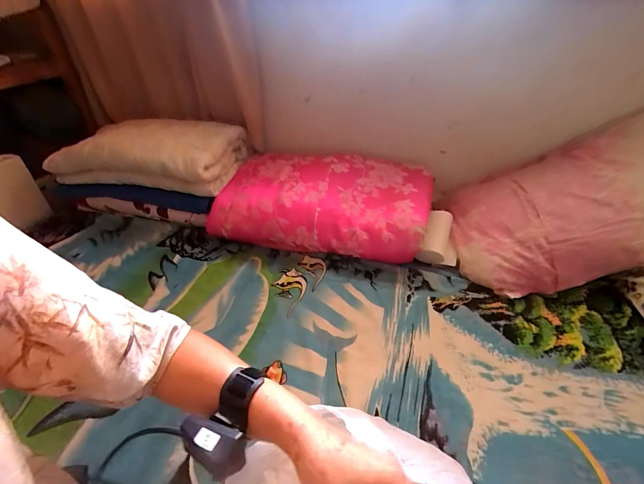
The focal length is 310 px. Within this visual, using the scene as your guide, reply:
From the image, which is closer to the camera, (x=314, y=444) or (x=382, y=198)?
(x=314, y=444)

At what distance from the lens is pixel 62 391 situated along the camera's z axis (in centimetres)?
26.7

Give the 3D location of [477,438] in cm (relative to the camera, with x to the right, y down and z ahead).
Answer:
(25.8, 32.6, 50.6)

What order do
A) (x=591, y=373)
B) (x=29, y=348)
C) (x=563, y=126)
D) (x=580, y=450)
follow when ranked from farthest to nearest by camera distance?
(x=563, y=126), (x=591, y=373), (x=580, y=450), (x=29, y=348)

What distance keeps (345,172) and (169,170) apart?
46.1cm

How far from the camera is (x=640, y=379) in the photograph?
0.548m

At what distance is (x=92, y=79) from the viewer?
0.952 m

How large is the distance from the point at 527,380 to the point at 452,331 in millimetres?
148

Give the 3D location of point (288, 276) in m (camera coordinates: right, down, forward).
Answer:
(-0.085, 0.087, 0.773)

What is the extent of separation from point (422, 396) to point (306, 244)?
0.411 meters

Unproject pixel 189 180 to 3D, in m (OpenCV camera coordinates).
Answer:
(-0.347, -0.160, 0.797)

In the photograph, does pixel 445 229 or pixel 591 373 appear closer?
pixel 591 373

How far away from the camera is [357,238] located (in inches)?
29.50

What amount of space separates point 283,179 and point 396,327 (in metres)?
0.477

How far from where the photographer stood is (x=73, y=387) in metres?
0.270

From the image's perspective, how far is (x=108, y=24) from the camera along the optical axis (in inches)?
33.71

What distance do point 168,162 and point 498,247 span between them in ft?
2.759

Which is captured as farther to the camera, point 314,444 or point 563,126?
point 563,126

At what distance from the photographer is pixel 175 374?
13.07 inches

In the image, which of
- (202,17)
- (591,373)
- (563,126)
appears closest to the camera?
(591,373)

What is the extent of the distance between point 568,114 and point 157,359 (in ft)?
3.611

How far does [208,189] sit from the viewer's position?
821 mm

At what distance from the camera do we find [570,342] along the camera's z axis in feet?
2.013
